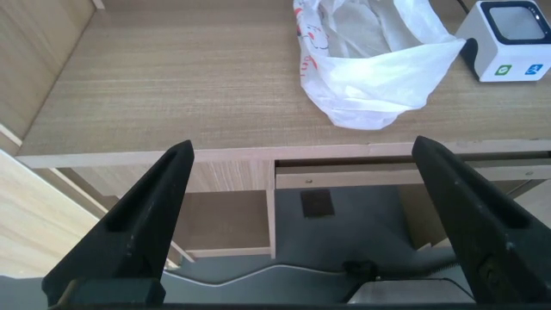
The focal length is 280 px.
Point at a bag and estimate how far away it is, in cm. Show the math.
Position in the image: (380, 70)
Endpoints: (300, 65), (450, 65)
Apparent size = 450 − 300 = 150 px
Physical size ≈ 17.9 cm
Depth = focal length × physical size / apparent size = 280 × 17.9 / 150 = 33.4 cm
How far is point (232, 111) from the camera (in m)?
0.380
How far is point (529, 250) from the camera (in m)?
0.072
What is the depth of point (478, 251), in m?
0.086
